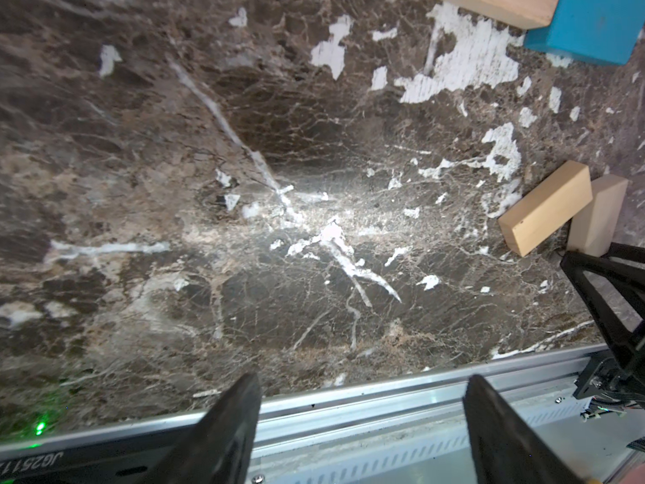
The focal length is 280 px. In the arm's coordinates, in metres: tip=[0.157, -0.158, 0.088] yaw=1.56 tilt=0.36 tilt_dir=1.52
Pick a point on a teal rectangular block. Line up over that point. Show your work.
Teal rectangular block: pixel (603, 9)
Going straight down, the gripper lands at: (313, 261)
Gap right in the image ≈ 0.143 m
Gap up in the image ≈ 0.113 m
Image right, in the arm's axes = (cos(yaw), sin(yaw)) = (cos(1.56), sin(1.56)) = (0.011, 1.000)
Image up, in the arm's axes = (-sin(yaw), cos(yaw)) = (-1.000, 0.011)
Move = gap right × image right + gap up × image up = 0.143 × (0.011, 1.000) + 0.113 × (-1.000, 0.011) = (-0.111, 0.144) m
Target = tip + move = (0.157, -0.158) + (-0.111, 0.144) = (0.046, -0.014) m
Length of the move = √((-0.111)² + 0.144²) = 0.182 m
Lined up before moving (within 0.02 m)? 0.182 ≥ 0.02, so no
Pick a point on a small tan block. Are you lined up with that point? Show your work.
Small tan block: pixel (558, 199)
Going straight down, the gripper lands at: (313, 261)
Gap right in the image ≈ 0.157 m
Gap up in the image ≈ 0.021 m
Image right, in the arm's axes = (cos(yaw), sin(yaw)) = (cos(1.56), sin(1.56)) = (0.011, 1.000)
Image up, in the arm's axes = (-sin(yaw), cos(yaw)) = (-1.000, 0.011)
Move = gap right × image right + gap up × image up = 0.157 × (0.011, 1.000) + 0.021 × (-1.000, 0.011) = (-0.019, 0.157) m
Target = tip + move = (0.157, -0.158) + (-0.019, 0.157) = (0.138, -0.001) m
Length of the move = √((-0.019)² + 0.157²) = 0.158 m
Lined up (within 0.02 m)? 0.158 ≥ 0.02, so no
